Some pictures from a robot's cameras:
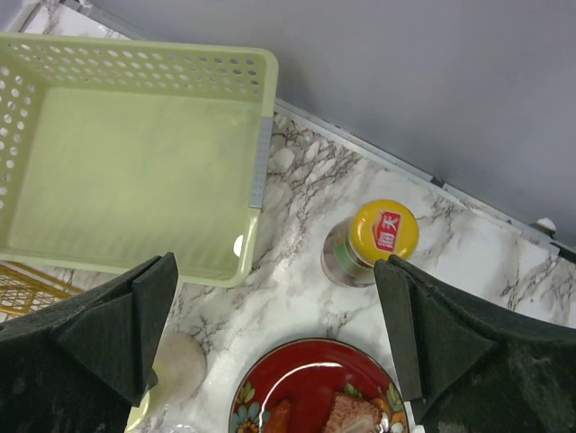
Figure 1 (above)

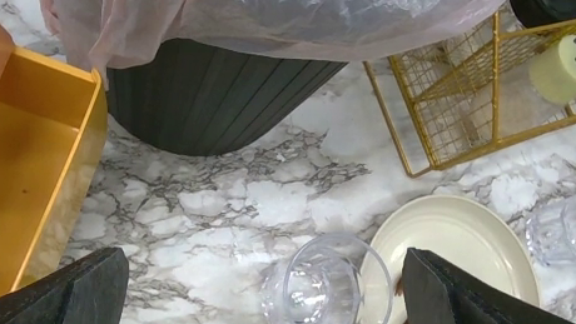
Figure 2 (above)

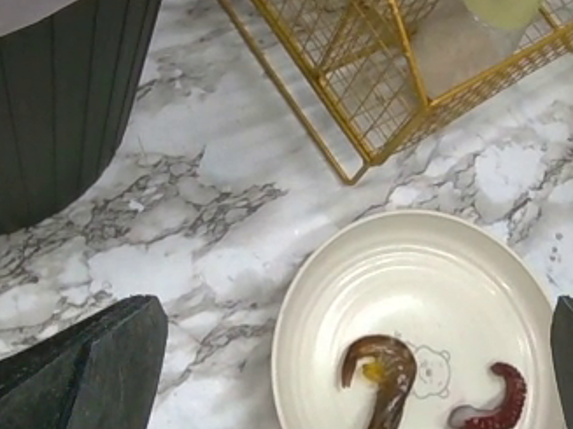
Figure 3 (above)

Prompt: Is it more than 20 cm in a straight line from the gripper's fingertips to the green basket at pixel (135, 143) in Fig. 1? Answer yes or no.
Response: Yes.

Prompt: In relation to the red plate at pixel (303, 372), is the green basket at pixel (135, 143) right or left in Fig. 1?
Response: left

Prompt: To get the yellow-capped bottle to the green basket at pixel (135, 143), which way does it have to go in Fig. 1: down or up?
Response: up

